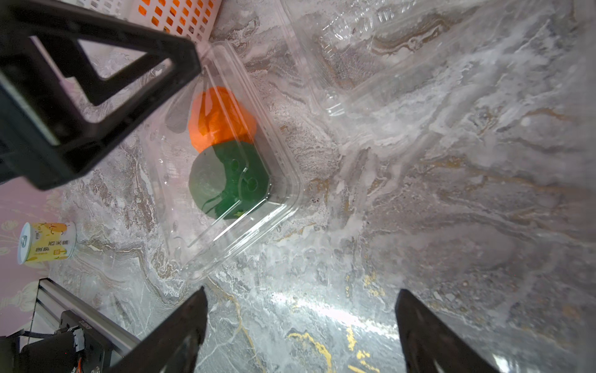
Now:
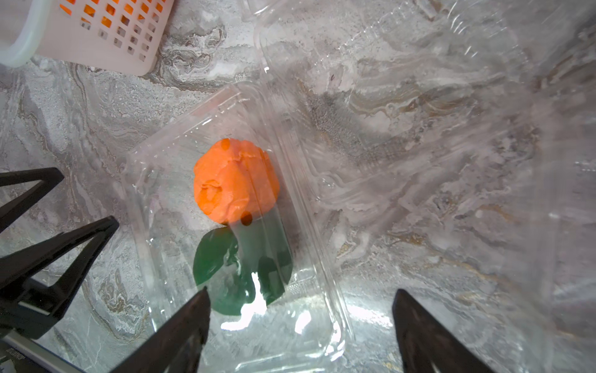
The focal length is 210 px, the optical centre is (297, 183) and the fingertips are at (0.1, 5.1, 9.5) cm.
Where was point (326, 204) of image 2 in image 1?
[353, 144]
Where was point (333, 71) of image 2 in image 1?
[354, 25]
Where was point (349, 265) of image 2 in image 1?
[381, 201]
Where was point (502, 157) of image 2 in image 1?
[546, 57]
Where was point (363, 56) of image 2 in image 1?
[382, 4]
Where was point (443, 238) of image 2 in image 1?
[485, 155]
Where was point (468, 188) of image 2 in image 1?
[509, 98]
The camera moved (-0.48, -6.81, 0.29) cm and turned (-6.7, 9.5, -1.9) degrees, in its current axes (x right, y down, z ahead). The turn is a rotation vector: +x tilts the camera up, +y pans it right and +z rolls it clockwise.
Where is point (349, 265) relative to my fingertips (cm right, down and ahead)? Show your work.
Same point in image 1: (381, 201)
Lens distortion: small
With the camera's turn undone = (381, 201) rotated by (6.7, -9.5, 1.9) degrees = (342, 178)
Parallax in y = 178 - 265 = -87 px
Pixels from centre = 178 - 183 = -5 px
Depth = (focal length * move down - pixels from centre * move ahead) / parallax = (210 * (-6.81) - (-5) * 0.29) / (-87) = (-1430.1 - (-1.45)) / (-87) = -1428.65 / (-87) = 16.4 cm
Right of the camera: about 4.1 cm
Down from the camera: about 6.0 cm
From the fingertips = (right, down, depth) - fingertips = (4.1, 6.0, 16.4) - (0.1, 5.1, 9.5) = (4.0, 0.9, 6.9) cm
Would the fingertips close on that exact spot? no
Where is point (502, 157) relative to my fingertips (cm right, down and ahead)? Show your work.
Same point in image 1: (546, 57)
Lens distortion: small
With the camera's turn undone = (546, 57) rotated by (6.7, -9.5, 1.9) degrees = (492, 53)
Parallax in y = 53 - 157 = -104 px
Pixels from centre = 53 - 183 = -130 px
Depth = (focal length * move down - pixels from centre * move ahead) / parallax = (210 * (-6.81) - (-130) * 0.29) / (-104) = (-1430.1 - (-37.7)) / (-104) = -1392.4 / (-104) = 13.4 cm
Right of the camera: about 13.2 cm
Down from the camera: about -1.5 cm
From the fingertips = (right, down, depth) - fingertips = (13.2, -1.5, 13.4) - (0.1, 5.1, 9.5) = (13.1, -6.6, 3.9) cm
Would the fingertips close on that exact spot? no
